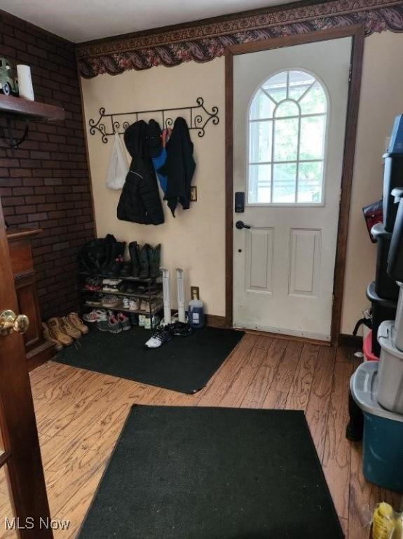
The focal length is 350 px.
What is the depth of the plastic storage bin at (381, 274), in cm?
164.0
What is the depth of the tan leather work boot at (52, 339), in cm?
268.9
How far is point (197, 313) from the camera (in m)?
3.002
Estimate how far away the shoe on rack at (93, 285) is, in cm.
313.9
